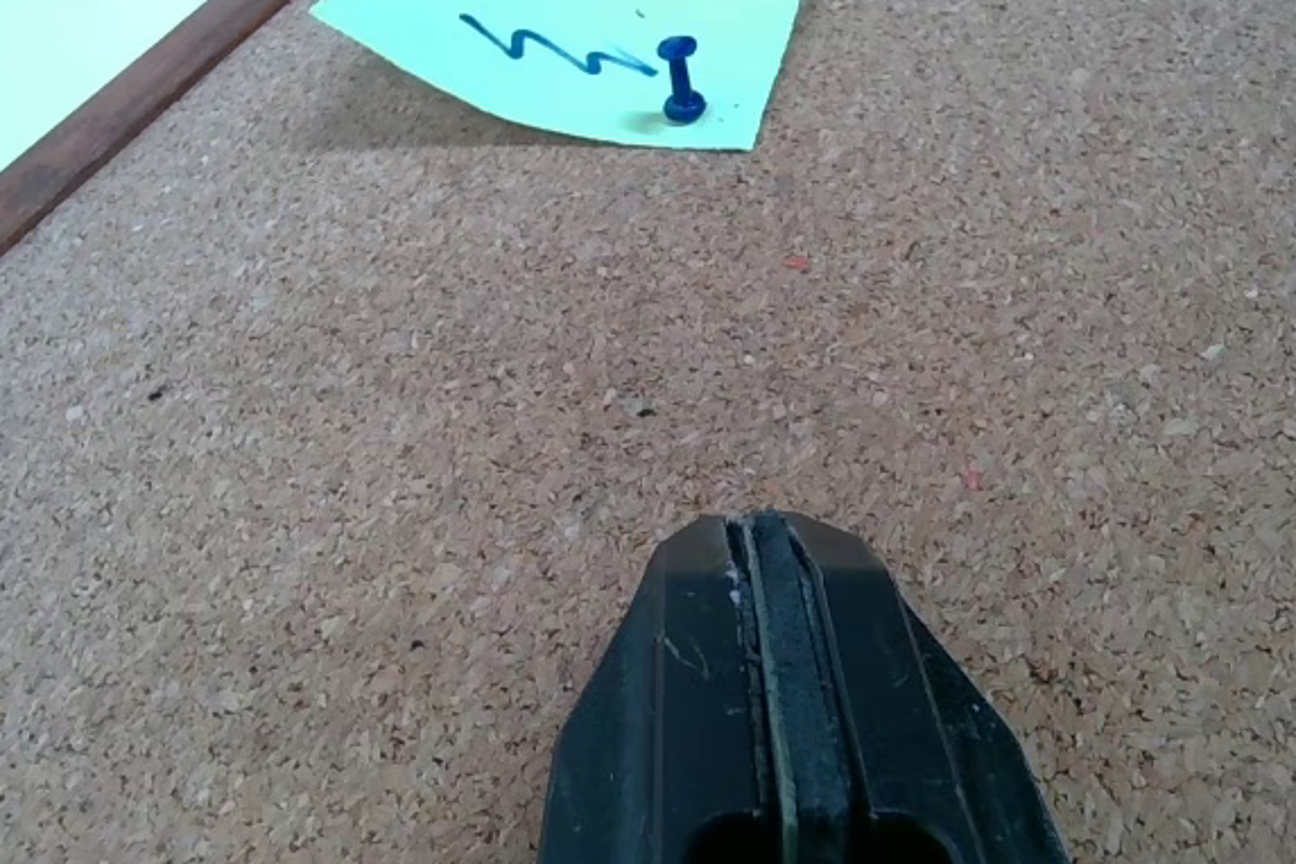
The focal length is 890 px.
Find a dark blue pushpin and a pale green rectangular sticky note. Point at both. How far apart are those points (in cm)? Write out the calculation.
Dark blue pushpin: pixel (686, 105), depth ≈ 15.6 cm
Pale green rectangular sticky note: pixel (439, 7), depth ≈ 16.8 cm
Difference across the image ≈ 5.2 cm
Depth difference = 16.8 - 15.6 = 1.2 cm
Distance = √(difference across the image² + depth difference²) = √(5.2² + 1.2²) = 5.3 cm
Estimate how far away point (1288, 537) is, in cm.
10.0
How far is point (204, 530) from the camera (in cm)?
12.2
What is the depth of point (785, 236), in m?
0.138
